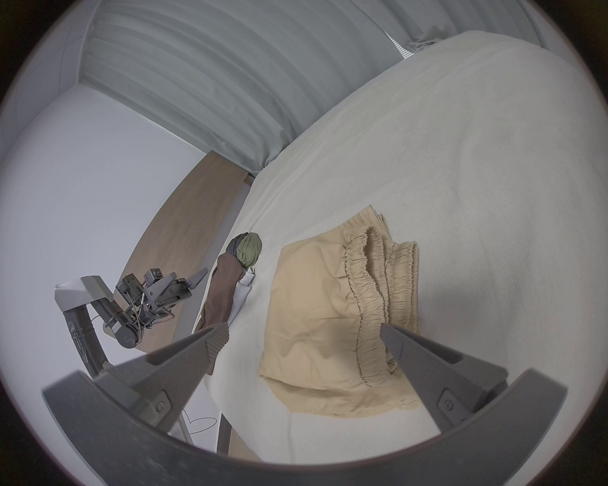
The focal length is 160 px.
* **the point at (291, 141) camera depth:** 1.109m
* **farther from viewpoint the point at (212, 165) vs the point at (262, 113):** The point at (212, 165)
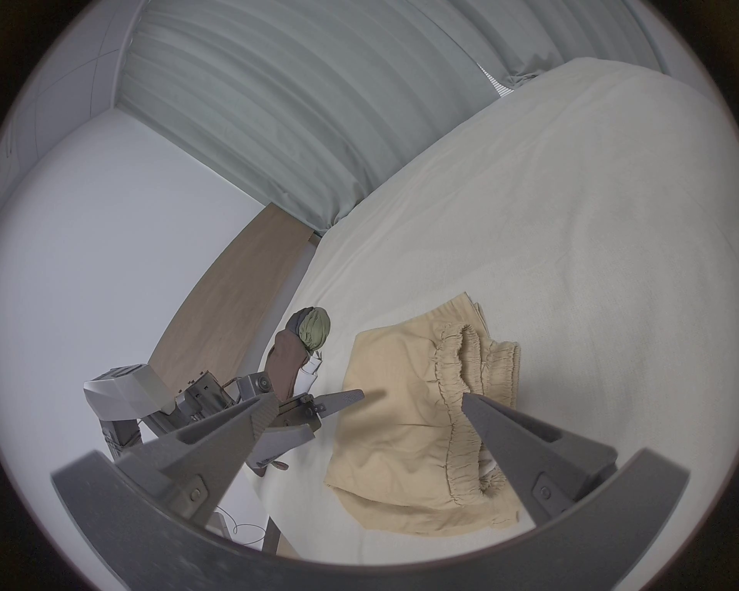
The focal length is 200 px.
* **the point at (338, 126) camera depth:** 0.878m
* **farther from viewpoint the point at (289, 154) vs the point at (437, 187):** The point at (289, 154)
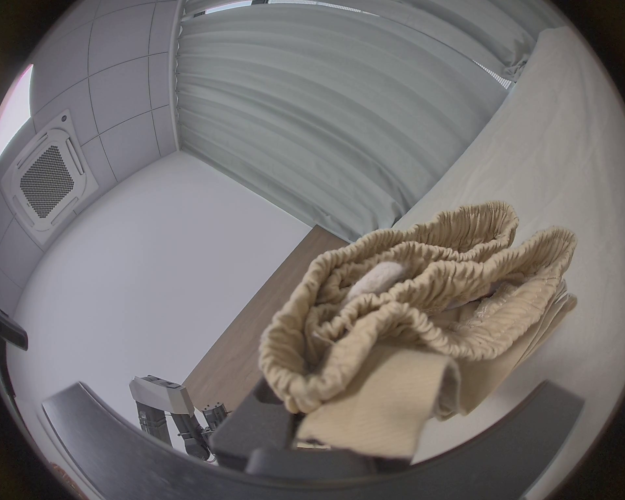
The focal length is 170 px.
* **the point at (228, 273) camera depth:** 1.049m
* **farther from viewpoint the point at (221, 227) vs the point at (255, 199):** The point at (255, 199)
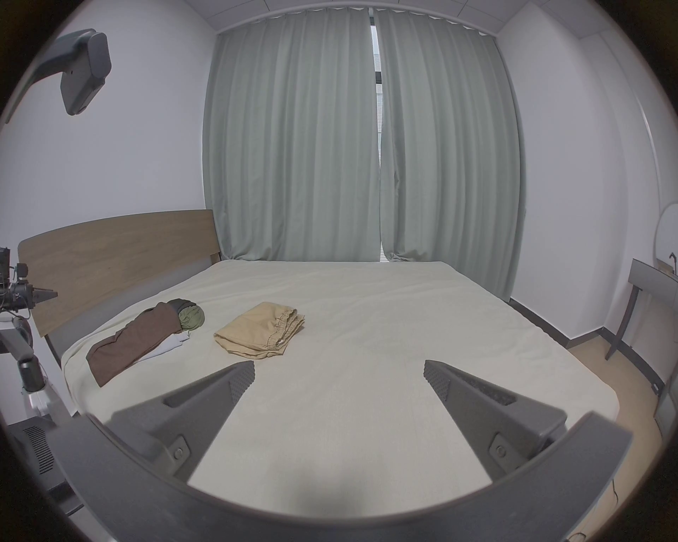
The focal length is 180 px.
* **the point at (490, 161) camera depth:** 1.068m
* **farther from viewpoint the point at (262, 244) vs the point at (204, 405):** The point at (262, 244)
